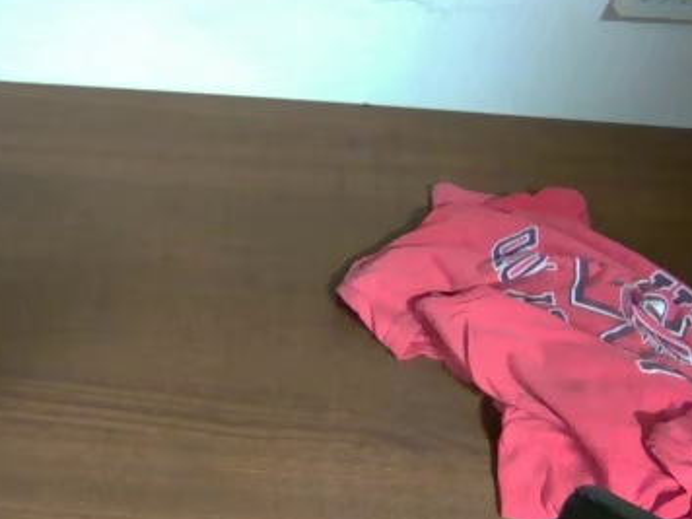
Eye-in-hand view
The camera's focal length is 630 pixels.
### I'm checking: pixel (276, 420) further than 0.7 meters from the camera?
nope

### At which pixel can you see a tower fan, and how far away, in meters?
tower fan not visible

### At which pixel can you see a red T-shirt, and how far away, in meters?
(578, 350), 0.541 meters

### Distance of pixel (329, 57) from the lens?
0.715 meters

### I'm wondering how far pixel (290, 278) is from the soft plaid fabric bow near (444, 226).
not in this picture

